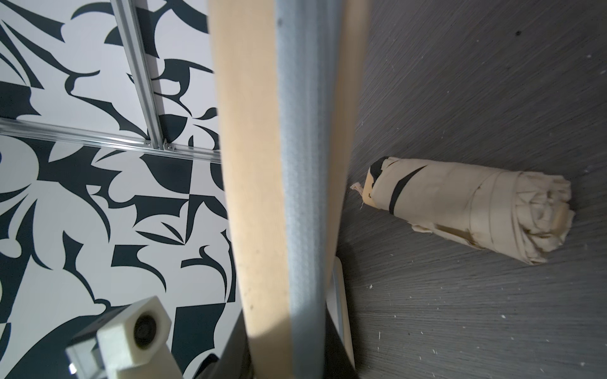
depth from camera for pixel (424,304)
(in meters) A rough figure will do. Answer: 0.24 m
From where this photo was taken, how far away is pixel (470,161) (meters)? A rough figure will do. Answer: 0.20 m
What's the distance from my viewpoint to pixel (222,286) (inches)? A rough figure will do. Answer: 25 in
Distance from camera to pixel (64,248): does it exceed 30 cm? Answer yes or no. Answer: Yes
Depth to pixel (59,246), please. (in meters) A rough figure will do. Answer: 0.54 m
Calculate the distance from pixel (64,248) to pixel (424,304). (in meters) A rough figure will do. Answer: 0.79 m
